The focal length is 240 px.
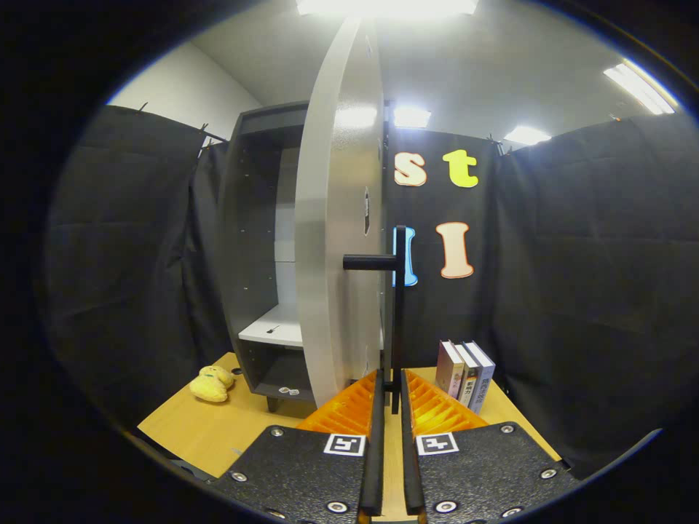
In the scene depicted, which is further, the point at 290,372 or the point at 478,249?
the point at 478,249

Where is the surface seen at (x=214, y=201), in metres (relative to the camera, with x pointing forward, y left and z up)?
(1.119, 0.755, 0.378)

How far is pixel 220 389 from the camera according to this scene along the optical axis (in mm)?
604

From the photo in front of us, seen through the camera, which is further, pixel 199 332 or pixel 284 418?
pixel 199 332

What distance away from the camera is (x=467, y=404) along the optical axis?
0.485 meters

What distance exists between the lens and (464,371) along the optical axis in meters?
0.492

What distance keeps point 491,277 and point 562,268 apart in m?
0.416

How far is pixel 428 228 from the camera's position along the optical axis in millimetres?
1110

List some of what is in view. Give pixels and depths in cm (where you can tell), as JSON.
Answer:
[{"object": "wooden table", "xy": [213, 429]}, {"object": "cabinet", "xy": [260, 240], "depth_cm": 67.8}, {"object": "door handle", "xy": [397, 305]}, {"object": "pale shelf", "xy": [277, 326], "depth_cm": 60.0}]

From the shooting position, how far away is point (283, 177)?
76.0 cm

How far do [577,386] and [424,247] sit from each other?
1018 millimetres

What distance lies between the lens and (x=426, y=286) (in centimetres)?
110.4

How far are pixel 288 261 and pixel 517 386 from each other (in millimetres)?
1146

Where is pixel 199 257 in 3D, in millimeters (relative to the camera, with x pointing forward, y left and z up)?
(1067, 788, 33)

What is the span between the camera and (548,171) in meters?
0.694

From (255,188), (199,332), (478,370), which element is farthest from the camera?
(199,332)

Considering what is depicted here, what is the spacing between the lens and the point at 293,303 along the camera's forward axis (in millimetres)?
784

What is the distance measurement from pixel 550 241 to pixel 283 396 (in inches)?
45.10
